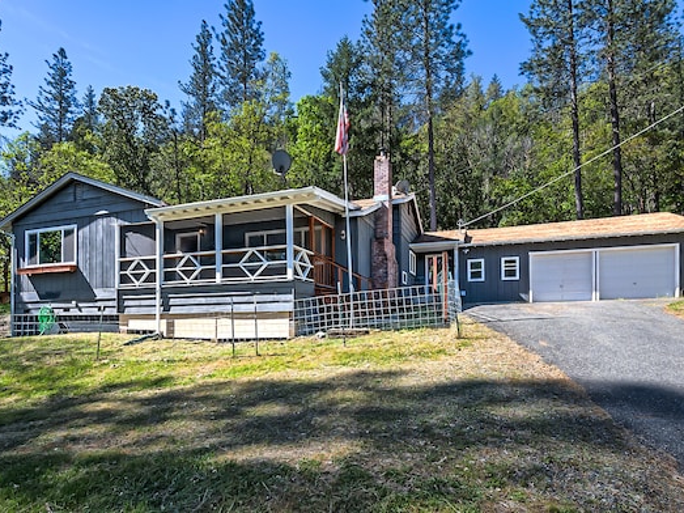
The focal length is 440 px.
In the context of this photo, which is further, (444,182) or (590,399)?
(444,182)

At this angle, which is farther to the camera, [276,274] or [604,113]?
[604,113]

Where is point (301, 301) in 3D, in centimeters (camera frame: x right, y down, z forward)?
(-96, 106, 1044)

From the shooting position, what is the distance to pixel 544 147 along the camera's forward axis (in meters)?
28.3

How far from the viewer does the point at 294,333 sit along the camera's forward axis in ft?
33.3

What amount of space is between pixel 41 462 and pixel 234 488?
6.69ft

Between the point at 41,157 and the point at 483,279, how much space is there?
76.3 ft

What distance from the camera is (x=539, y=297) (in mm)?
16596

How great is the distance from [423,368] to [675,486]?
3.40m

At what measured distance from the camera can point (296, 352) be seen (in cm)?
827

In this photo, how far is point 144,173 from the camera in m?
24.2

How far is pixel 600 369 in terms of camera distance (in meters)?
5.82

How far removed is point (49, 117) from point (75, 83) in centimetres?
351

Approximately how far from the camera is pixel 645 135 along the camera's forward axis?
22.0m

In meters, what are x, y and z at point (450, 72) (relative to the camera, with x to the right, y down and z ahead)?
(5.68, -9.61, 23.20)

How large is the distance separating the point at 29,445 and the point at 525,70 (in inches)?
984

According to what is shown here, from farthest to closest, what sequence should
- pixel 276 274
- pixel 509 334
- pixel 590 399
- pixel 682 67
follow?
pixel 682 67, pixel 276 274, pixel 509 334, pixel 590 399

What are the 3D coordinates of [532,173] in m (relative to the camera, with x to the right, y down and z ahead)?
(12.01, -5.22, 27.91)

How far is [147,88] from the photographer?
930 inches

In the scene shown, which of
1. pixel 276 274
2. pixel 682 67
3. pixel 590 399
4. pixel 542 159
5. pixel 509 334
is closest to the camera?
pixel 590 399

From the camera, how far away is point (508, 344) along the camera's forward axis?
7.32 metres

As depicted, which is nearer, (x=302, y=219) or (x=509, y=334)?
(x=509, y=334)

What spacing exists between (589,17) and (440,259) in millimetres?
13657
